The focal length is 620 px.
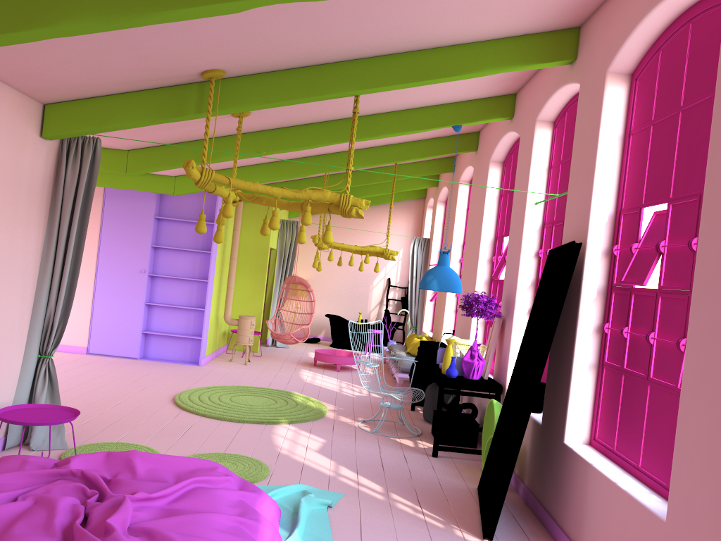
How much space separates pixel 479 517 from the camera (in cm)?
491

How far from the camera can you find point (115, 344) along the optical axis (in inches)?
398

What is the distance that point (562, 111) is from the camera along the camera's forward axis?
626 centimetres

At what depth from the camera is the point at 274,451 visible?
19.9ft

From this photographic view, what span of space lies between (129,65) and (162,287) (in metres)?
6.11

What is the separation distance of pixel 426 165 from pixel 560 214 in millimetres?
5655

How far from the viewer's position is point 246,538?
3.45 metres

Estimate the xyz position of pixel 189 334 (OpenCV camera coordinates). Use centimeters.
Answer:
(-285, 94, 1039)

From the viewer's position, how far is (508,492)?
18.3 ft

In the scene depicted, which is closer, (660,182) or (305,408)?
(660,182)

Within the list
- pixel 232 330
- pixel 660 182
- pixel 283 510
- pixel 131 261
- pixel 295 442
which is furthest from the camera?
pixel 232 330

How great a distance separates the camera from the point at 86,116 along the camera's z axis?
208 inches

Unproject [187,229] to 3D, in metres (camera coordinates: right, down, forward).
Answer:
(-2.87, -0.80, 10.38)

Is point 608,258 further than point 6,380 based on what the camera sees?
No

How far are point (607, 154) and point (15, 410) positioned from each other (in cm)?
502

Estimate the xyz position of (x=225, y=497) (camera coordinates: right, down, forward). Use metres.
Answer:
(-0.83, 1.36, 3.86)

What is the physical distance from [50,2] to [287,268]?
1046cm

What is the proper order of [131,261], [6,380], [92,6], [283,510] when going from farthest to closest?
[131,261] → [6,380] → [283,510] → [92,6]

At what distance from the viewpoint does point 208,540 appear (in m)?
3.21

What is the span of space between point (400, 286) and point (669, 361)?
39.3 feet

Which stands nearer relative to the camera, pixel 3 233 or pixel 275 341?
pixel 3 233

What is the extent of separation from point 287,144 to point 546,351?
4197mm

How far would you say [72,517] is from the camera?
327 centimetres
